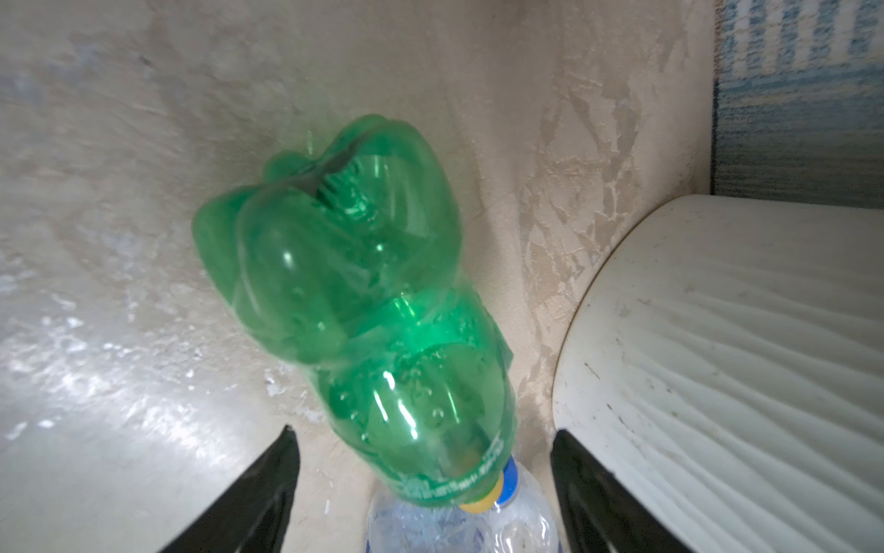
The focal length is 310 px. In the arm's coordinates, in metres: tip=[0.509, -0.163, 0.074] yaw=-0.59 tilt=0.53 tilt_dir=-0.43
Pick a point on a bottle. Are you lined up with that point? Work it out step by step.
Bottle: at (514, 525)
Going straight down, the gripper lands at: (422, 446)
Error right in the picture ≈ 0.066 m
Error up in the picture ≈ -0.107 m
Picture right, in the arm's axes = (cos(yaw), sin(yaw)) = (cos(-0.59), sin(-0.59)) = (0.831, -0.556)
Picture up, in the arm's axes = (-sin(yaw), cos(yaw)) = (0.556, 0.831)
Move = error right * picture right + error up * picture up = 0.066 * (0.831, -0.556) + (-0.107) * (0.556, 0.831) = (-0.005, -0.126) m
New position = tip + move = (0.509, -0.163) + (-0.005, -0.126) = (0.504, -0.289) m
Distance to move = sqrt((-0.005)^2 + (-0.126)^2) = 0.126 m
Lined up (within 0.02 m)? 0.126 >= 0.02, so no
